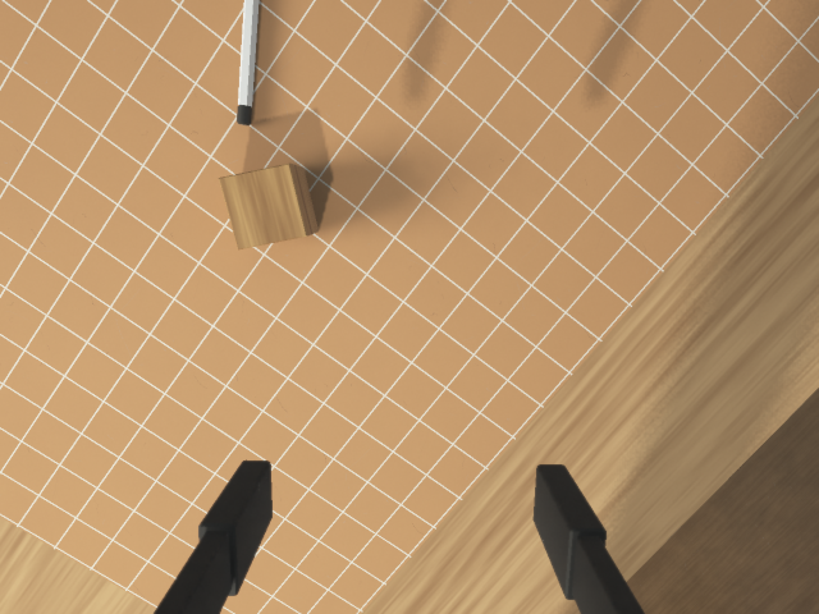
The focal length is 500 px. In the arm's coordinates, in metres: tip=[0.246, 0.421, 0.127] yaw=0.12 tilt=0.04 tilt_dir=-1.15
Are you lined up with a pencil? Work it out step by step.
Pencil: pixel (247, 62)
Going straight down, the gripper lands at: (403, 338)
Offset right in the picture ≈ -0.081 m
Offset up in the picture ≈ 0.145 m
Picture right, in the arm's axes = (cos(yaw), sin(yaw)) = (cos(0.12), sin(0.12)) = (0.993, 0.120)
Picture up, in the arm's axes = (-sin(yaw), cos(yaw)) = (-0.120, 0.993)
Move = offset right × picture right + offset up × picture up = -0.081 × (0.993, 0.120) + 0.145 × (-0.120, 0.993) = (-0.098, 0.134) m
New position = tip + move = (0.246, 0.421) + (-0.098, 0.134) = (0.148, 0.555) m
Length of the move = √((-0.098)² + 0.134²) = 0.166 m
Lined up (within 0.02 m)? 0.166 ≥ 0.02, so no
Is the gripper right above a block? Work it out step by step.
Block: pixel (269, 205)
Going straight down, the gripper lands at: (403, 338)
Offset right in the picture ≈ -0.066 m
Offset up in the picture ≈ 0.074 m
Picture right, in the arm's axes = (cos(yaw), sin(yaw)) = (cos(0.12), sin(0.12)) = (0.993, 0.120)
Picture up, in the arm's axes = (-sin(yaw), cos(yaw)) = (-0.120, 0.993)
Move = offset right × picture right + offset up × picture up = -0.066 × (0.993, 0.120) + 0.074 × (-0.120, 0.993) = (-0.074, 0.066) m
New position = tip + move = (0.246, 0.421) + (-0.074, 0.066) = (0.172, 0.487) m
Length of the move = √((-0.074)² + 0.066²) = 0.099 m
Lined up (within 0.02 m)? 0.099 ≥ 0.02, so no
